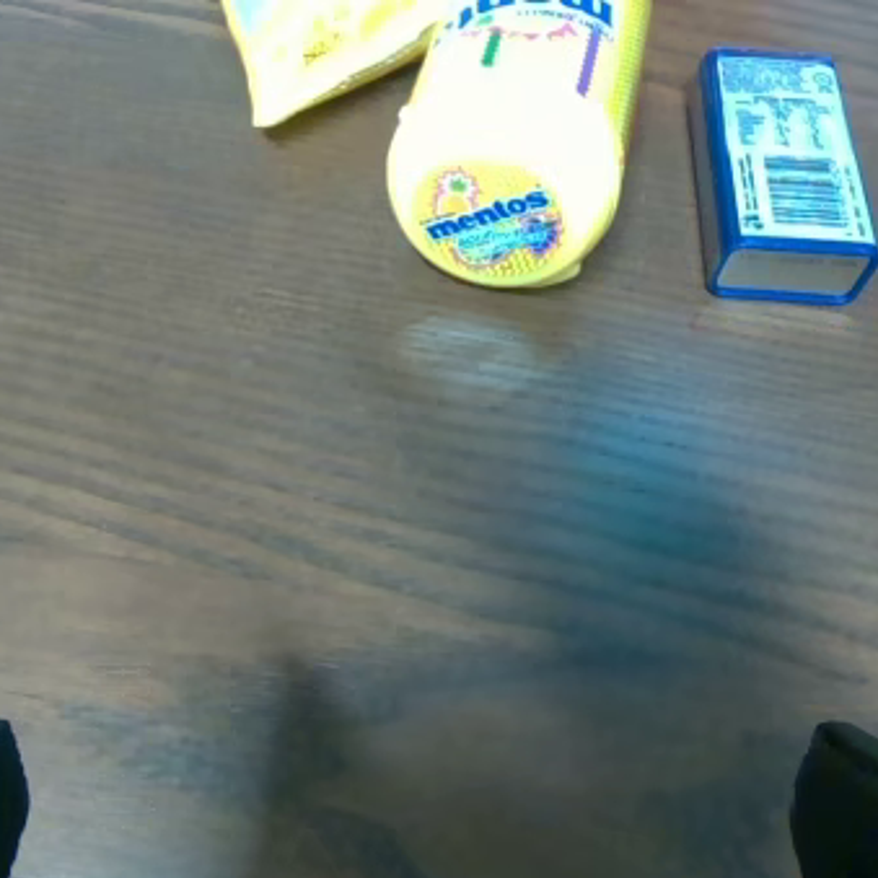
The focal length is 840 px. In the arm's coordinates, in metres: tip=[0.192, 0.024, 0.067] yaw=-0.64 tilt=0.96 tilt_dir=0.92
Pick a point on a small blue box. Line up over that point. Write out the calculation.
Small blue box: pixel (791, 244)
Spot straight below the gripper: (392, 836)
Offset right in the image ≈ 0.098 m
Offset up in the image ≈ 0.136 m
Image right, in the arm's axes = (cos(yaw), sin(yaw)) = (cos(-0.64), sin(-0.64)) = (0.802, -0.597)
Image up, in the arm's axes = (-sin(yaw), cos(yaw)) = (0.597, 0.802)
Move = offset right · image right + offset up · image up = 0.098 · (0.802, -0.597) + 0.136 · (0.597, 0.802) = (0.160, 0.051) m
New position = tip + move = (0.192, 0.024) + (0.160, 0.051) = (0.352, 0.075) m
Distance to move = √(0.160² + 0.051²) = 0.168 m
Lined up before the move (within 0.02 m)? 0.168 ≥ 0.02, so no
